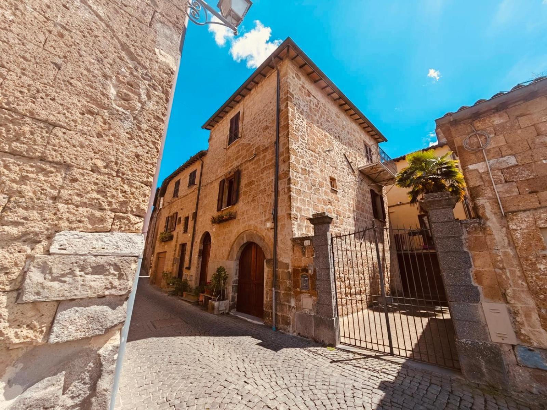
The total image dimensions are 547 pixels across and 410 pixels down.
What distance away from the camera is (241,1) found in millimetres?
2752

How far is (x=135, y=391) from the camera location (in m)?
2.76

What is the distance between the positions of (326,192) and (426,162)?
13.3ft

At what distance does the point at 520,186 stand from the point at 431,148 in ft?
30.6

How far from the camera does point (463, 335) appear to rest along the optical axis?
311 cm

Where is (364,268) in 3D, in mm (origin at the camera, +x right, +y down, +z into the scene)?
(3358, 2346, 7730)

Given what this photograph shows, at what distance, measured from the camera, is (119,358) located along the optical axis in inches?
56.7

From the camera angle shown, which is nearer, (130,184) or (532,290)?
(130,184)

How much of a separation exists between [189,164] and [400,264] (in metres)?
13.4

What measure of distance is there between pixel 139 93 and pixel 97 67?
11.9 inches

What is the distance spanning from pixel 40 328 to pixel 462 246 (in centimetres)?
482

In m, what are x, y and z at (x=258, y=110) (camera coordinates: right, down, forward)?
(-0.60, -3.85, 8.48)

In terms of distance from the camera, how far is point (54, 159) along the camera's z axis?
52.6 inches

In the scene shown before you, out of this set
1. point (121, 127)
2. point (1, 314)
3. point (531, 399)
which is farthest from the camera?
point (531, 399)

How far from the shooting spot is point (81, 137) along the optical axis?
1.46 m

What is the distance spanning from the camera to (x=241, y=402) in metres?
2.59

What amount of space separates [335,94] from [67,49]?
370 inches

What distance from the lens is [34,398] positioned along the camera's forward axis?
105 cm

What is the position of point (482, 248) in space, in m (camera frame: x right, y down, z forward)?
(3.22, 0.67, 3.22)

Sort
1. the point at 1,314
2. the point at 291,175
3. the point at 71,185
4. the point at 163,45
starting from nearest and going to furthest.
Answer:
1. the point at 1,314
2. the point at 71,185
3. the point at 163,45
4. the point at 291,175

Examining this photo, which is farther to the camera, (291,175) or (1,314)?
(291,175)

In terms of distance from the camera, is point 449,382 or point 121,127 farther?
point 449,382

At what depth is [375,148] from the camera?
38.7ft
